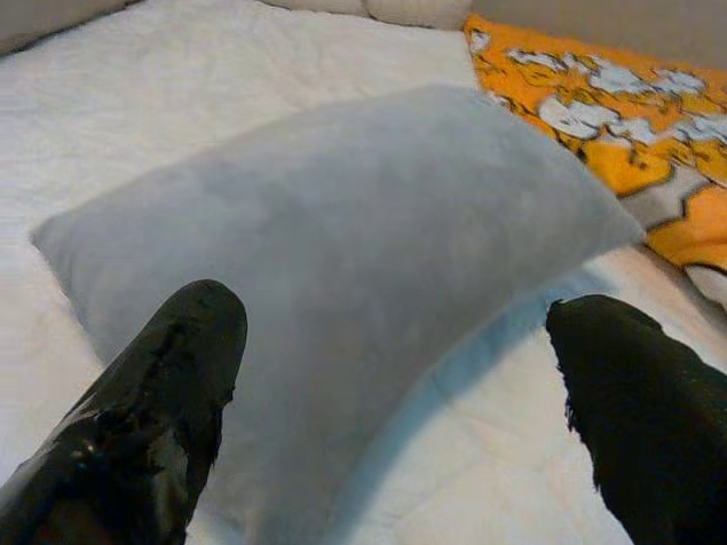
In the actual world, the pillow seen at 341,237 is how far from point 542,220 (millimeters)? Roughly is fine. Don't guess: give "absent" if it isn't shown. 154
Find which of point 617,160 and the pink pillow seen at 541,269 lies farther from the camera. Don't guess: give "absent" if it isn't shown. absent
